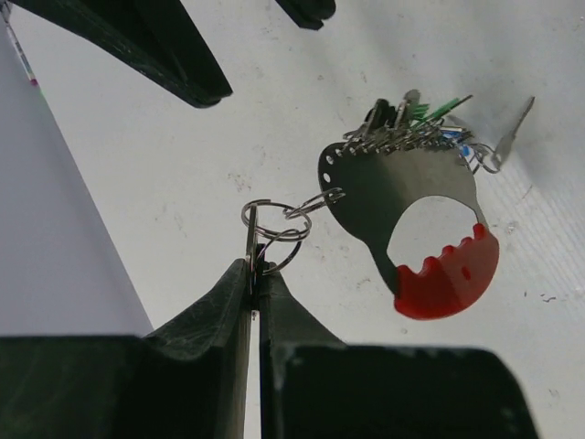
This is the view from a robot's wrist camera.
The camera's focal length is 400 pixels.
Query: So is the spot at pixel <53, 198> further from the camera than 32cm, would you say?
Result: yes
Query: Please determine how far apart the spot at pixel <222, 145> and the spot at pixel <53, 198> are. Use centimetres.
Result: 42.0cm
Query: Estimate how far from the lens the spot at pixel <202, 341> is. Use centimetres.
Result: 7.5cm
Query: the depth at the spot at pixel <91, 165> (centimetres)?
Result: 67.7cm
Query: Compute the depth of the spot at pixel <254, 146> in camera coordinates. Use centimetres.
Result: 44.8cm
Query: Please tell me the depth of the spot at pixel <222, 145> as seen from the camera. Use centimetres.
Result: 47.7cm
